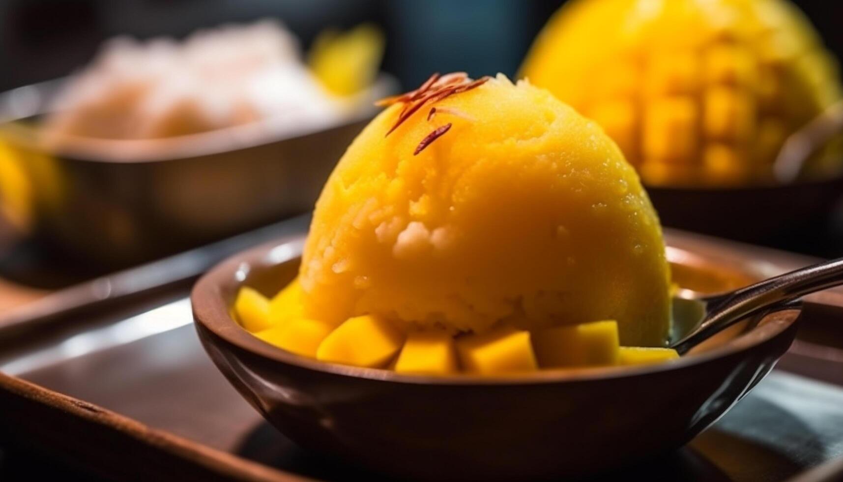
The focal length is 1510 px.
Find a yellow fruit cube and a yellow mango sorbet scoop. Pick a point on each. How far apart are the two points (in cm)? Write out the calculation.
Yellow fruit cube: at (362, 343), depth ≈ 31.6 cm
Yellow mango sorbet scoop: at (475, 241), depth ≈ 32.2 cm
Offset across the image ≈ 3.2 cm
Depth offset = 32.2 - 31.6 = 0.6 cm
Total distance = sqrt(offset across the image^2 + depth offset^2) = sqrt(3.2^2 + 0.6^2) = 3.3 cm
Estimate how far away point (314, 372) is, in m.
0.296
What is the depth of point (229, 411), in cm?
37.0
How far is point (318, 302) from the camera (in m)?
0.342
